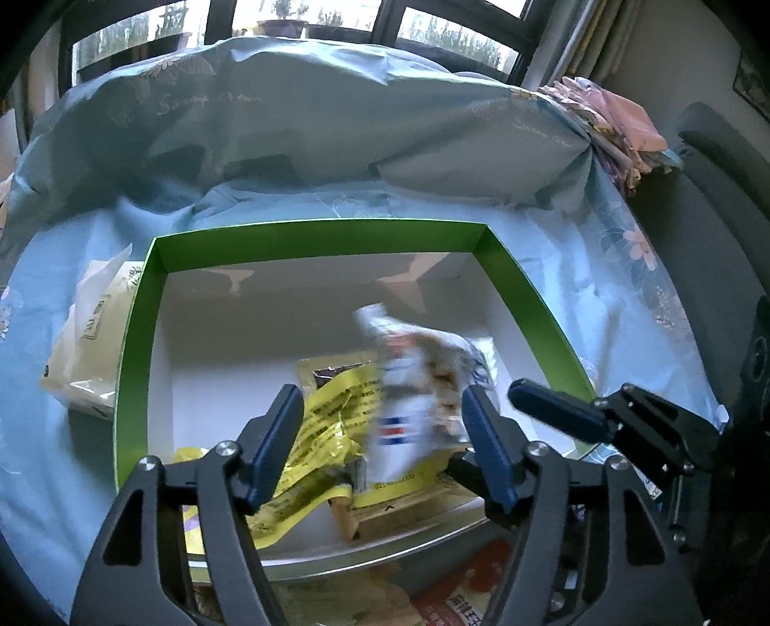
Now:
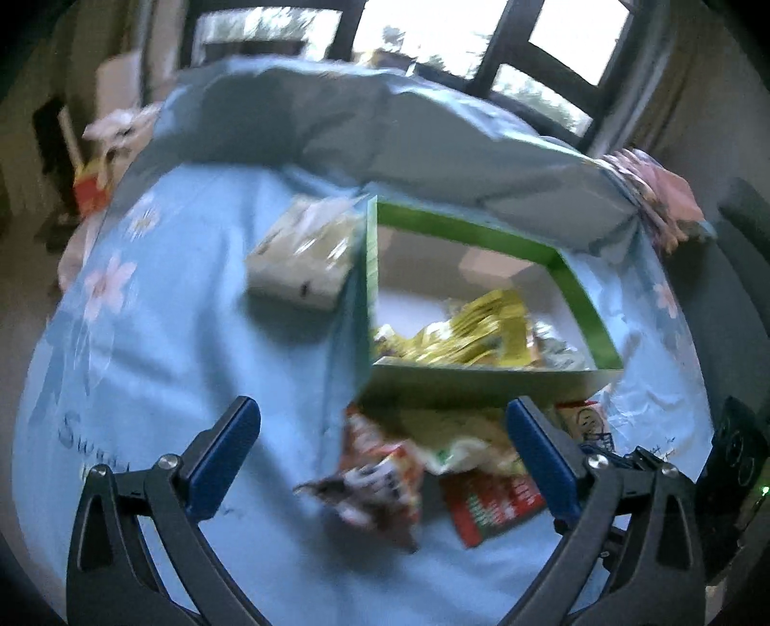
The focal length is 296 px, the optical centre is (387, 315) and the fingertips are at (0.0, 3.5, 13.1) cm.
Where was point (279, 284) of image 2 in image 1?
[80, 406]
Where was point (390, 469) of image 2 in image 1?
out of view
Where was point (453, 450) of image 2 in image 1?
out of view
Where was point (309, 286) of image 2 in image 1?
[99, 407]
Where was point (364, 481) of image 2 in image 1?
out of view
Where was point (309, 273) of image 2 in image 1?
[87, 395]
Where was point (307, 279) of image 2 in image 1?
[90, 401]
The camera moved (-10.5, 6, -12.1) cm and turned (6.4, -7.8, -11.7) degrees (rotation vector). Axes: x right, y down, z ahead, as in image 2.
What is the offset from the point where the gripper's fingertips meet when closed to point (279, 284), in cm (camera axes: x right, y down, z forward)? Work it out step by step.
Same point in image 1: (80, 406)
Lens distortion: too large to triangulate
Depth by eye ≈ 25.3 cm
Right of the camera ≈ -9.7 cm
Down from the camera ≈ -2.8 cm
Offset = (right, down, depth) - fingertips = (-9.7, -2.8, 25.3) - (0.0, 3.5, 13.1) = (-9.7, -6.3, 12.2) cm
Would closing now pinch that exact spot? no
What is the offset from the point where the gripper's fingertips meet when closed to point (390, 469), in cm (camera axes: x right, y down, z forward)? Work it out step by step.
Same point in image 1: out of view, so can't triangulate
Depth by eye ≈ 14.4 cm
Right of the camera ≈ 0.2 cm
Down from the camera ≈ 8.3 cm
Offset = (right, down, depth) - fingertips = (0.2, 8.3, 14.4) - (0.0, 3.5, 13.1) = (0.2, 4.8, 1.3) cm
Would closing now pinch that exact spot? no
